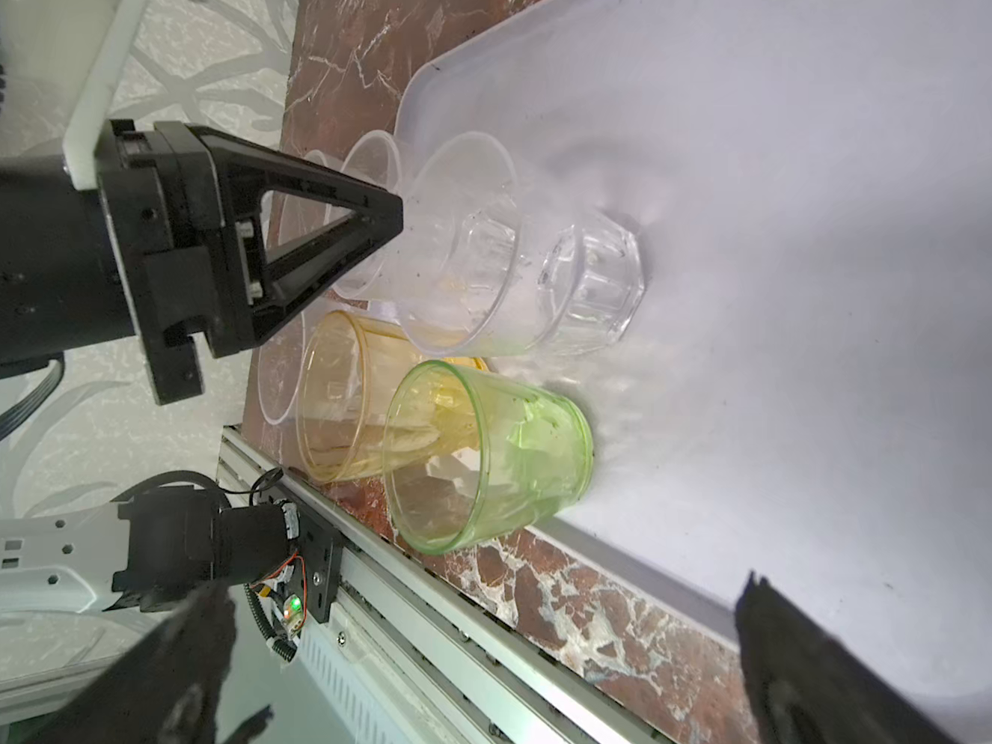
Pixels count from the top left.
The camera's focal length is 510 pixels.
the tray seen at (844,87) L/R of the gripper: right
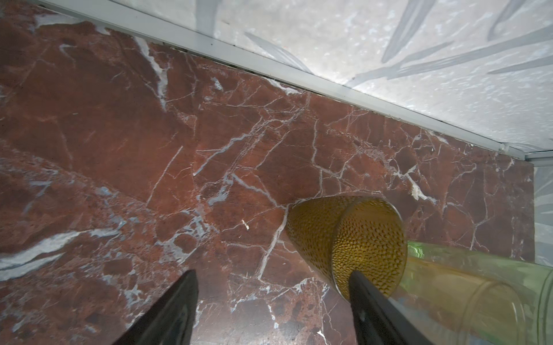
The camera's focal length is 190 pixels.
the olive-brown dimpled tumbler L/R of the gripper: right
